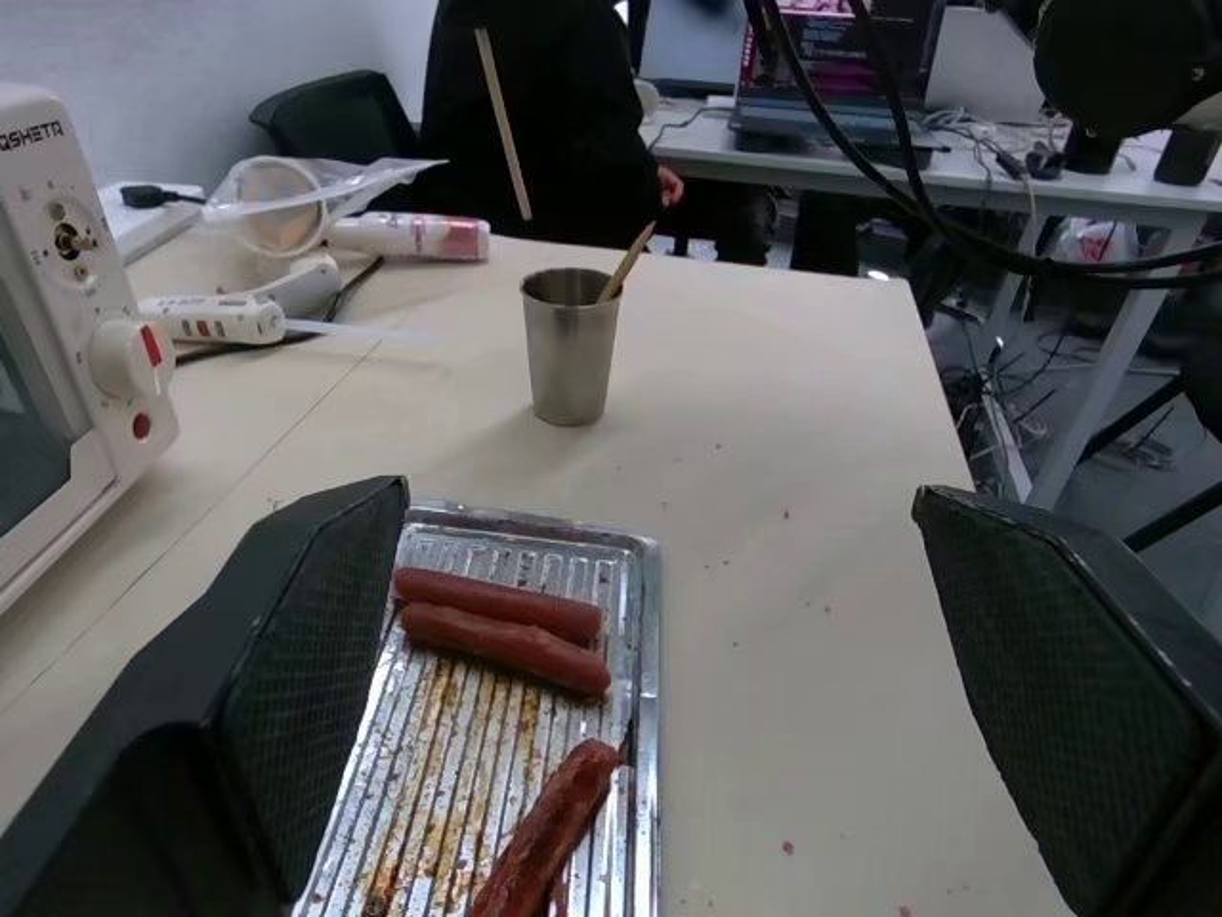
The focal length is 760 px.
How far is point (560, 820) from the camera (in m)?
0.240
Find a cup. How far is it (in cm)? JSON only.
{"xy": [569, 329], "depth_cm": 42.6}
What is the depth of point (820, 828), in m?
0.255
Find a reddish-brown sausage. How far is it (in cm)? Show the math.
Location: (524, 648)
Opposite edges: (403, 610), (610, 677)
Size in pixels = sqrt((610 - 403)^2 + (677 - 610)^2) = 218 px
Actual size: about 9.1 cm
Distance from the camera = focal length * actual size / size in pixels = 760 * 9.1 / 218 = 31.7 cm
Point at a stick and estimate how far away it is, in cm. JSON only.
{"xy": [631, 256], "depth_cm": 44.8}
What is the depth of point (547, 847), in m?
0.233
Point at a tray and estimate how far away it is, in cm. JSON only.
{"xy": [461, 740], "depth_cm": 27.6}
